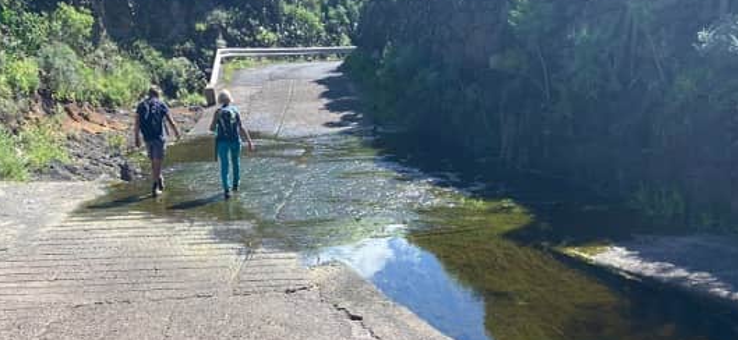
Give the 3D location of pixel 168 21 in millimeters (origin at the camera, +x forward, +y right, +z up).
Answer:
(37543, -7841, 5810)

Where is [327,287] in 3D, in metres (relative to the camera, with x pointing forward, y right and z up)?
(8.30, -0.36, -1.01)

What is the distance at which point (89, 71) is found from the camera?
25887mm

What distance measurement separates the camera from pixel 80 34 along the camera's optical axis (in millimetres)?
27892

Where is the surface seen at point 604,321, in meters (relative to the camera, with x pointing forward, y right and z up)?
(8.77, 2.07, -1.33)

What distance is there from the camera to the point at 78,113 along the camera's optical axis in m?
22.5

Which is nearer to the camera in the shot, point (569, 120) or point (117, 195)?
point (117, 195)

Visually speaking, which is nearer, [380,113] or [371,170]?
[371,170]

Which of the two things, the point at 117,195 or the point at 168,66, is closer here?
the point at 117,195

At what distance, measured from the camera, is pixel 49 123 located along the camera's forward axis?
787 inches

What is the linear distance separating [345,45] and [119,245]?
121ft

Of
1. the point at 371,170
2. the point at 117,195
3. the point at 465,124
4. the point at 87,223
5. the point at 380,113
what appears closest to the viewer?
the point at 87,223

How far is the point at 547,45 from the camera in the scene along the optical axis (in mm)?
17865

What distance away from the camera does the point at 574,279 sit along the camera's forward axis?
992cm

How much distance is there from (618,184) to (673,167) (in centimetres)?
83

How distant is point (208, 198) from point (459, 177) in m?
4.34

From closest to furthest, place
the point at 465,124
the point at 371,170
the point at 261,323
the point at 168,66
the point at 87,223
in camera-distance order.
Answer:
the point at 261,323 < the point at 87,223 < the point at 371,170 < the point at 465,124 < the point at 168,66

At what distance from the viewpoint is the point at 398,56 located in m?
25.4

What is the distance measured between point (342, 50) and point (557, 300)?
97.2 ft

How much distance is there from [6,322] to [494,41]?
14.3 m

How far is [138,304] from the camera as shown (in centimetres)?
775

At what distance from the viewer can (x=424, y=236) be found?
443 inches

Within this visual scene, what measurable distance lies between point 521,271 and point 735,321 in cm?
209
